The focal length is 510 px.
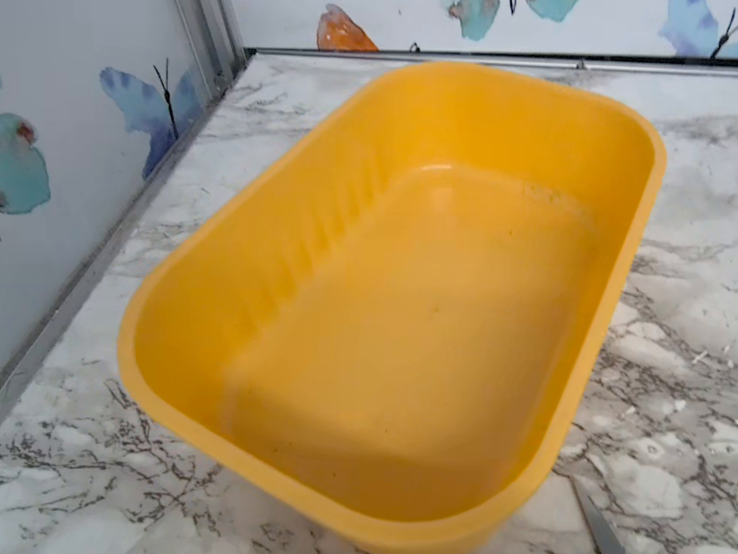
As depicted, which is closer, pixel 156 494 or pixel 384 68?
pixel 156 494

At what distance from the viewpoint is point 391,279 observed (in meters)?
0.285

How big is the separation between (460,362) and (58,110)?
31.1 centimetres

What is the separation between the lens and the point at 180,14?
0.466 meters

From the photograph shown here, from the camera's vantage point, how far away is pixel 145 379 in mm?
184

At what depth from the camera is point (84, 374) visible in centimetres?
26.9

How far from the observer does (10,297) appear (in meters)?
0.339

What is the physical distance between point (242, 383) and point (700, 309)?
234 millimetres

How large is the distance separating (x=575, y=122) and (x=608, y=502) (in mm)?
192

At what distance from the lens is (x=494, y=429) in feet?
0.707

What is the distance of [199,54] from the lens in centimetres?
48.5

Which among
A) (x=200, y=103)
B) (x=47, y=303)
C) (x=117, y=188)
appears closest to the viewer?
(x=47, y=303)

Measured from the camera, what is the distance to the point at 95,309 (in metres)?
0.299

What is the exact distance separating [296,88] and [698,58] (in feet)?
1.173

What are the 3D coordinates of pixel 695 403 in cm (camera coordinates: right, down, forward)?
(15.0, 5.4, 21.2)

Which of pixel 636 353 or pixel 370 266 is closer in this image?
pixel 636 353

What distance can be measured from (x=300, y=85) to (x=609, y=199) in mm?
272

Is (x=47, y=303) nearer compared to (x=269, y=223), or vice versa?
(x=269, y=223)

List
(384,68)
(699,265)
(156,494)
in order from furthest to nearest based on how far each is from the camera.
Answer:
(384,68), (699,265), (156,494)

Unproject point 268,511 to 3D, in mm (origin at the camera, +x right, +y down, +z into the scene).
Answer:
(-39, 89, 207)

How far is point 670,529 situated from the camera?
0.586 feet

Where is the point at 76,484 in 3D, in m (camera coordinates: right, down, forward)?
(-0.120, 0.083, 0.228)

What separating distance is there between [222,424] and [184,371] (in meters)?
0.029
